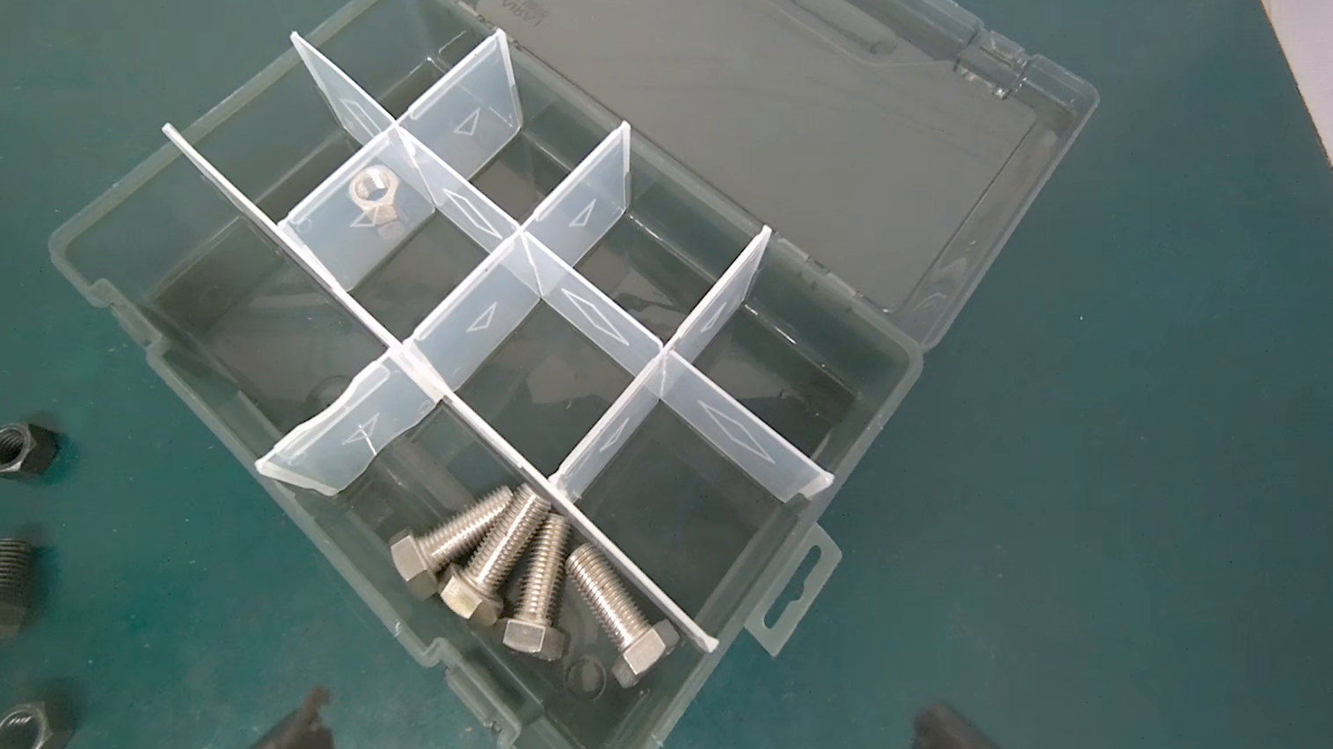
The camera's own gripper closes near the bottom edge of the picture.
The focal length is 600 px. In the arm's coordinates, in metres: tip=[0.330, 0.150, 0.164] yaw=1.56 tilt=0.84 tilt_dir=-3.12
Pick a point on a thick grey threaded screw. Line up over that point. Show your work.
Thick grey threaded screw: pixel (648, 642)
Going straight down, the gripper lands at: (621, 687)
Offset right in the image ≈ 0.010 m
Offset up in the image ≈ 0.015 m
Image right, in the arm's axes = (cos(yaw), sin(yaw)) = (cos(1.56), sin(1.56)) = (0.011, 1.000)
Image up, in the arm's axes = (-sin(yaw), cos(yaw)) = (-1.000, 0.011)
Move = offset right · image right + offset up · image up = 0.010 · (0.011, 1.000) + 0.015 · (-1.000, 0.011) = (-0.015, 0.010) m
New position = tip + move = (0.330, 0.150) + (-0.015, 0.010) = (0.315, 0.160) m
Length of the move = √((-0.015)² + 0.010²) = 0.018 m
Lined up before the move (within 0.02 m)? 0.018 < 0.02, so yes
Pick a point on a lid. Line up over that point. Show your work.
Lid: pixel (819, 85)
Going straight down, the gripper lands at: (621, 687)
Offset right in the image ≈ 0.112 m
Offset up in the image ≈ 0.286 m
Image right, in the arm's axes = (cos(yaw), sin(yaw)) = (cos(1.56), sin(1.56)) = (0.011, 1.000)
Image up, in the arm's axes = (-sin(yaw), cos(yaw)) = (-1.000, 0.011)
Move = offset right · image right + offset up · image up = 0.112 · (0.011, 1.000) + 0.286 · (-1.000, 0.011) = (-0.285, 0.115) m
New position = tip + move = (0.330, 0.150) + (-0.285, 0.115) = (0.045, 0.265) m
Length of the move = √((-0.285)² + 0.115²) = 0.307 m
Lined up before the move (within 0.02 m)? 0.307 ≥ 0.02, so no
